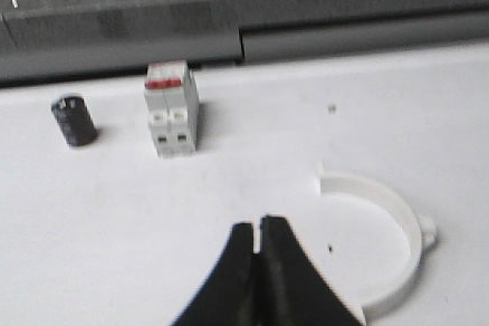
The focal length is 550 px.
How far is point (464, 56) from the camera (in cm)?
57.8
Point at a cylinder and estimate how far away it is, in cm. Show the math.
Pixel: (70, 111)
Edges: (63, 96), (85, 145)
Size in the image = √((85 − 63)² + (145 − 96)²) = 54 px
Actual size ≈ 5.1 cm
Distance = focal length × actual size / size in the image = 550 × 5.1 / 54 = 51.9 cm
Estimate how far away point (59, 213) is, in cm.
46.5
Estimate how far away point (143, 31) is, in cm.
55.7
